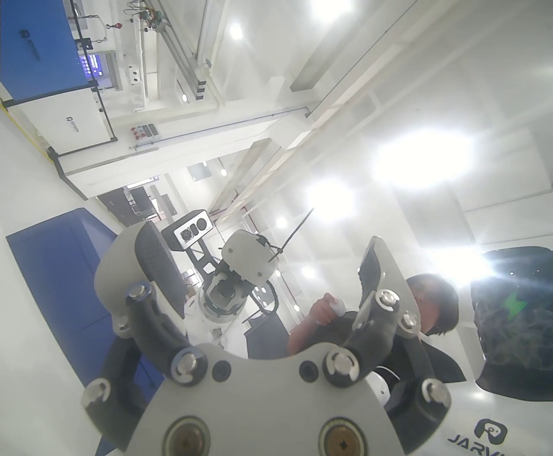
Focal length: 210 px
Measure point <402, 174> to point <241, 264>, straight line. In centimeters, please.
Somewhere around 557.9 centimeters.
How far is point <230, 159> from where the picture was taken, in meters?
Maybe 7.453 meters.
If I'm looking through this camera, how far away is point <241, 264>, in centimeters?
Close to 21.6 centimeters.
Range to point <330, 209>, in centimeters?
It's 638.4 centimeters away.
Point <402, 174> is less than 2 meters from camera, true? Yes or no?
No.
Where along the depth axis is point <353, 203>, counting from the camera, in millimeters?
It's roughly 5797 millimeters from the lens.
